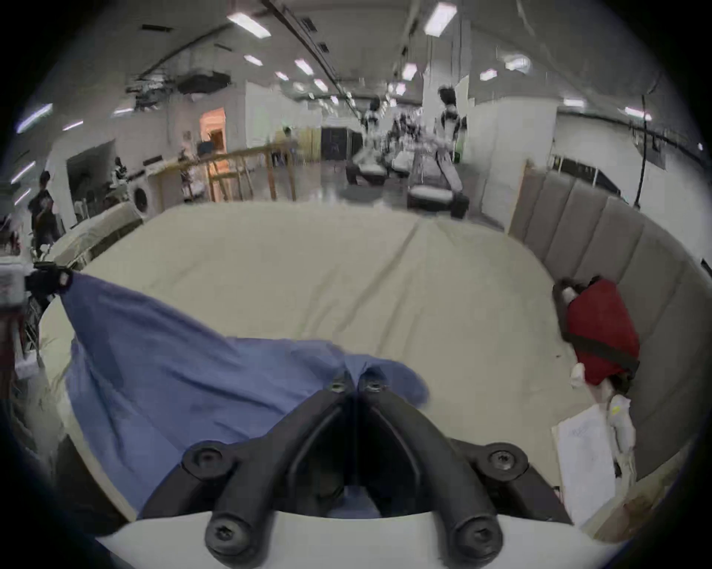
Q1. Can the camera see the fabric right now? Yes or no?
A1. Yes

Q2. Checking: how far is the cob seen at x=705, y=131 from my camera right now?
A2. Not in frame

